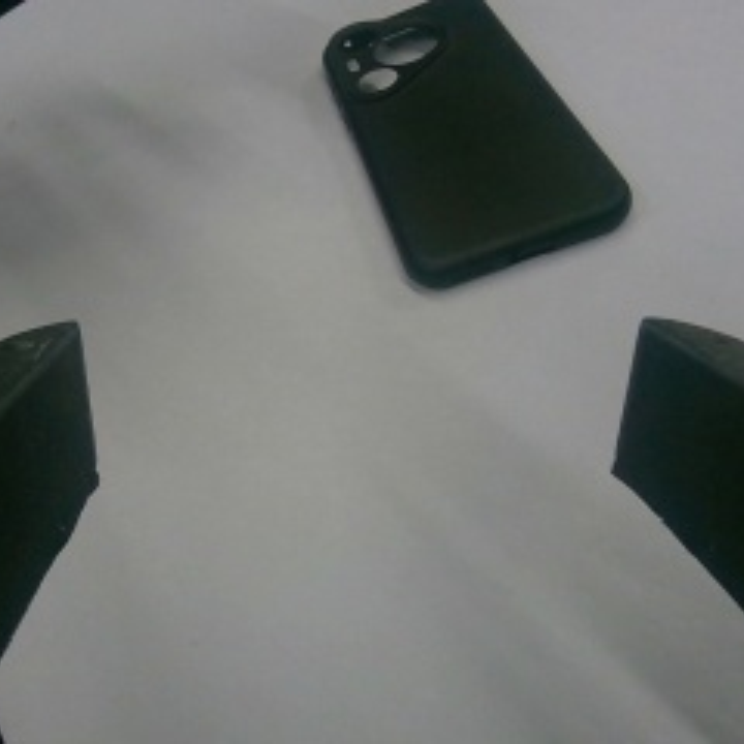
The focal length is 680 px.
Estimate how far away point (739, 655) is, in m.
0.147
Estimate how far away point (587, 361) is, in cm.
19.9
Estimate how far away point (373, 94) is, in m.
0.282
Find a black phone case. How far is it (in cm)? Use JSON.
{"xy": [500, 184], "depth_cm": 23.6}
